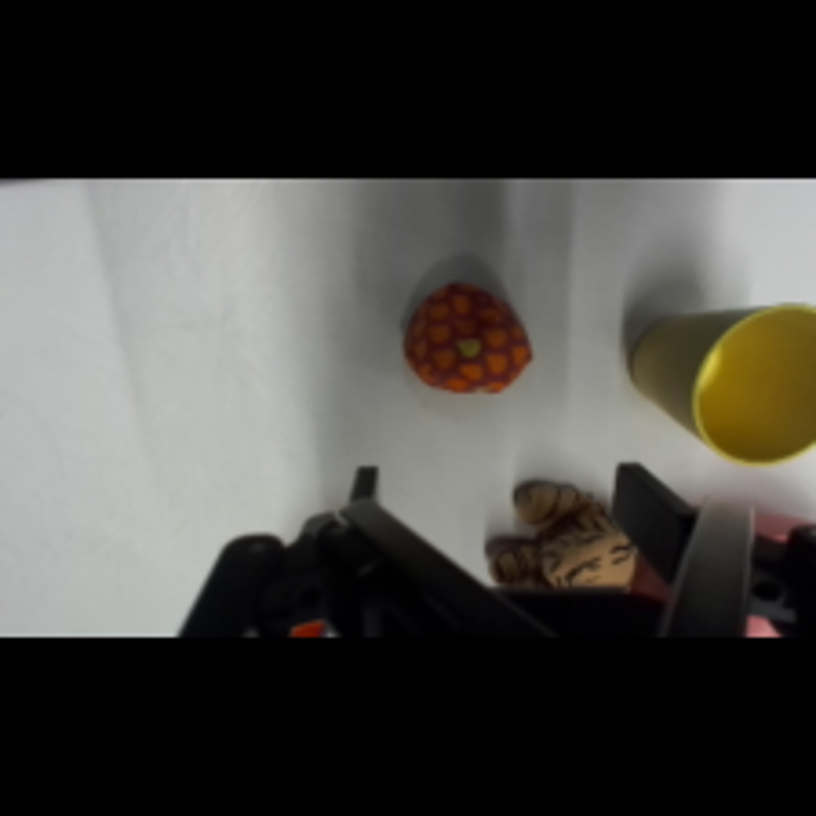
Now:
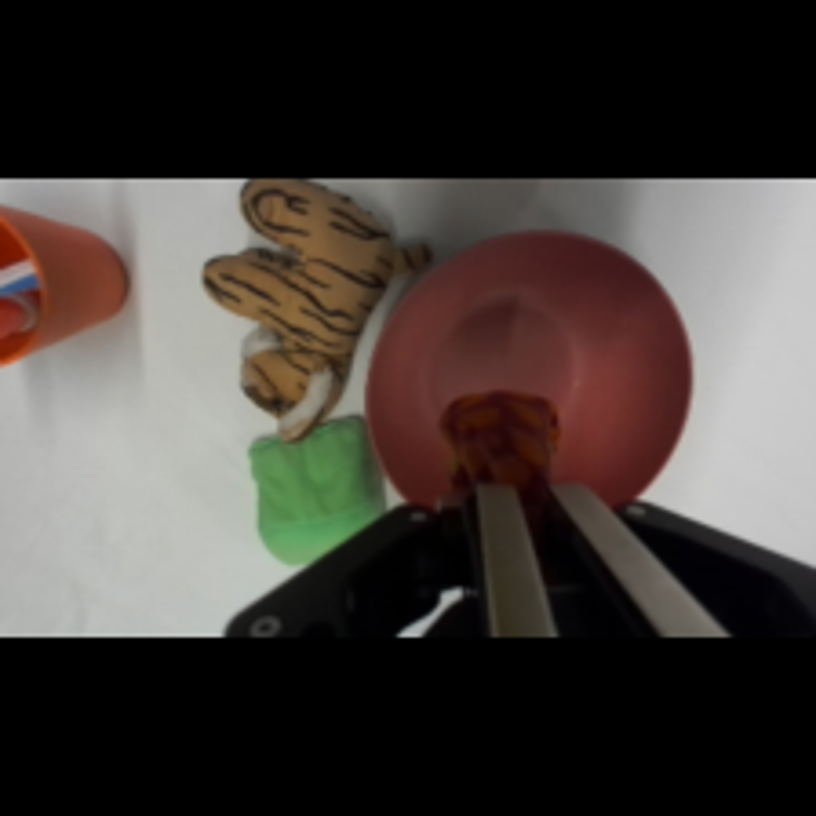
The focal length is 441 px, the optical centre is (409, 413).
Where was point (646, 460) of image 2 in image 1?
out of view
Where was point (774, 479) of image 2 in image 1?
out of view
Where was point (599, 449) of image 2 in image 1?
out of view
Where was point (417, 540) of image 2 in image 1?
on the gripper
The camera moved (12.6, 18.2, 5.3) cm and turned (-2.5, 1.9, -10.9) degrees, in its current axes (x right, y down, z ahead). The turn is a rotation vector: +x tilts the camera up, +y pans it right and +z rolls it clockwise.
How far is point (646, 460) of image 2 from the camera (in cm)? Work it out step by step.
Same point in image 1: out of view, so can't triangulate
Depth ≈ 25.9 cm
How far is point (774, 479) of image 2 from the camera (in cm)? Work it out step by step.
Same point in image 1: out of view, so can't triangulate
Depth ≈ 31.8 cm
